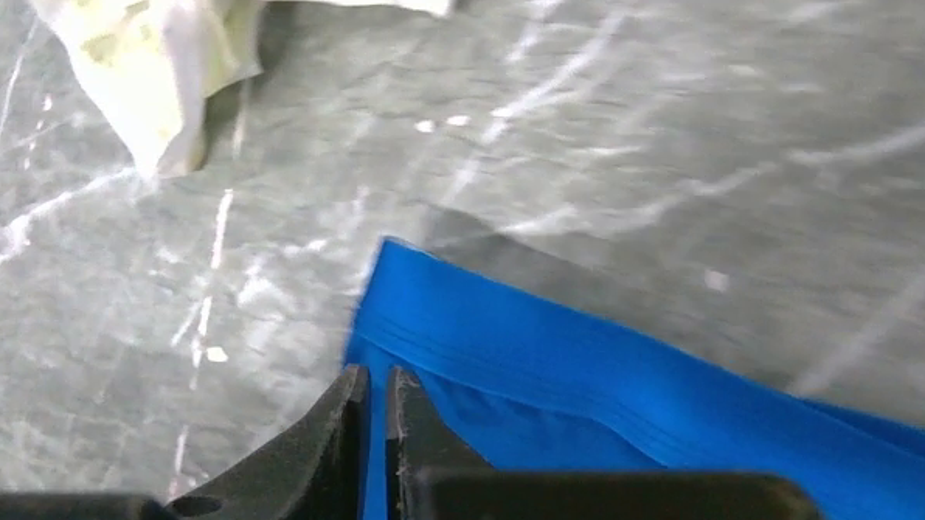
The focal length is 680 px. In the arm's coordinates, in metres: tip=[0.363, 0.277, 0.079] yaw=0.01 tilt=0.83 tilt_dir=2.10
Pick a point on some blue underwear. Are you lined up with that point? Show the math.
Blue underwear: pixel (565, 393)
Spot straight below the gripper: (479, 332)
Gap right in the picture ≈ 0.025 m
Gap up in the picture ≈ -0.015 m
Picture right, in the arm's axes = (cos(yaw), sin(yaw)) = (cos(0.01), sin(0.01)) = (1.000, 0.010)
Picture up, in the arm's axes = (-sin(yaw), cos(yaw)) = (-0.010, 1.000)
Move = gap right × picture right + gap up × picture up = 0.025 × (1.000, 0.010) + (-0.015) × (-0.010, 1.000) = (0.025, -0.015) m
Target = tip + move = (0.363, 0.277) + (0.025, -0.015) = (0.388, 0.262) m
Distance to move = √(0.025² + (-0.015)²) = 0.029 m
Lined up (within 0.02 m)? 0.029 ≥ 0.02, so no
